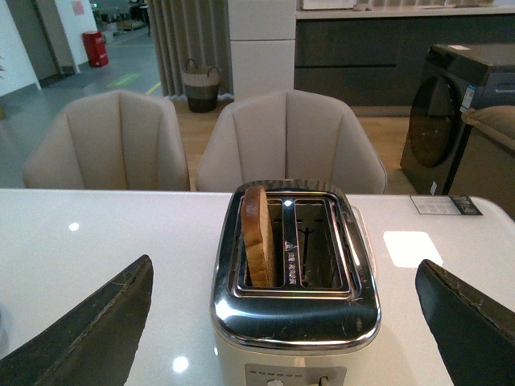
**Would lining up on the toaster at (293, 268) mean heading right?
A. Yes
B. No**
A.

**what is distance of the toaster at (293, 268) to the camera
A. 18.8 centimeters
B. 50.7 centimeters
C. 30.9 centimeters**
C.

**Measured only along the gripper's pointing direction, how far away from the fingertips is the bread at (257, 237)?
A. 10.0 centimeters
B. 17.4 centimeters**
B.

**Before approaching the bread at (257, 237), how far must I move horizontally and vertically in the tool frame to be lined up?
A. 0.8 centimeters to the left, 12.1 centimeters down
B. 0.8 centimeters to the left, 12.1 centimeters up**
A.

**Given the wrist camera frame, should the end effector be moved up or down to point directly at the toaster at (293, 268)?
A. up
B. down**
B.

